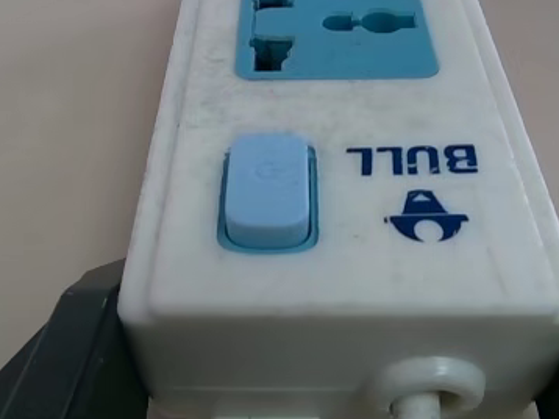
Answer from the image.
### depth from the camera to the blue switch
As far as I can tell, the blue switch is 3.0 in from the camera.

